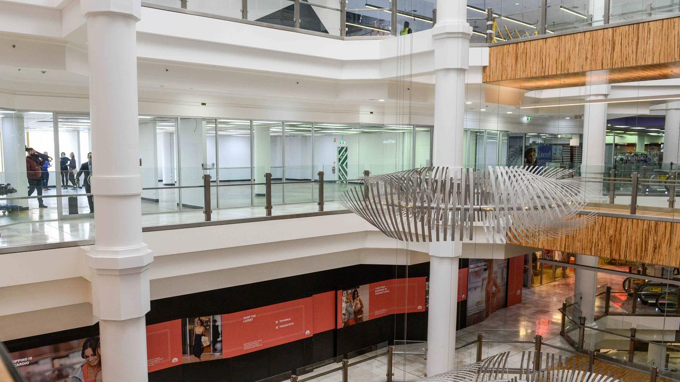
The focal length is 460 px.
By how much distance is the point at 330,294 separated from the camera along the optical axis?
12.4 meters

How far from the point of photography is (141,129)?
11.1 metres

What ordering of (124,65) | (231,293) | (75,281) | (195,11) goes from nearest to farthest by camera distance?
1. (124,65)
2. (75,281)
3. (195,11)
4. (231,293)

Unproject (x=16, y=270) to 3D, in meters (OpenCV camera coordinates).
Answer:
(-4.66, 1.14, 6.65)

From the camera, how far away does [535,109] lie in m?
9.45

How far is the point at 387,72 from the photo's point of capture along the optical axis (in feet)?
36.1

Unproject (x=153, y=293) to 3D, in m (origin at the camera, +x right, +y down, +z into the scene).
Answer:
(-3.61, 1.99, 8.97)

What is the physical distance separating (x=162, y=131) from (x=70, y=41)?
12.5ft

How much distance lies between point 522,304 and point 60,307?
47.2 feet

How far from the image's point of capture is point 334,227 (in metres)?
10.3

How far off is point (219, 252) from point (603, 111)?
7.81 metres

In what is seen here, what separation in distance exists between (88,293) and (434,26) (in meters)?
7.88

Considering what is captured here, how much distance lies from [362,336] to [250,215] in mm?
5944

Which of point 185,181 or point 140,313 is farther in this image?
point 185,181

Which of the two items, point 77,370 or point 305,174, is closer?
point 77,370

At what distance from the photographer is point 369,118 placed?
45.3 feet

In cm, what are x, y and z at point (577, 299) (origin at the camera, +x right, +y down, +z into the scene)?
(610, 279, 1190)

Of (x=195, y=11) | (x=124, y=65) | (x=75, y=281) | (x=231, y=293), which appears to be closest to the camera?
(x=124, y=65)

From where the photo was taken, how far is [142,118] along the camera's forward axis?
428 inches

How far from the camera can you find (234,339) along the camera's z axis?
426 inches

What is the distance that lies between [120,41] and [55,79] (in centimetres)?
466

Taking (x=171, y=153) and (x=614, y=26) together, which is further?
(x=171, y=153)

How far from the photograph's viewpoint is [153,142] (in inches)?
438
